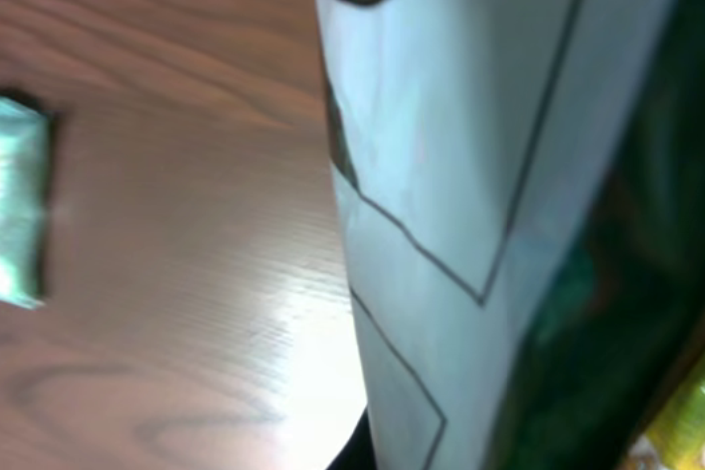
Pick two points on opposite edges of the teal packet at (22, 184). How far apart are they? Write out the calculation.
Actual size ≈ 12.8 cm
Edges: (22, 103), (22, 305)
Size in pixels = 305 - 103 = 202 px
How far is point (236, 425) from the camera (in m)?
0.286
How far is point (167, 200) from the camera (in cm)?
26.5
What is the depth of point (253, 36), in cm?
24.2
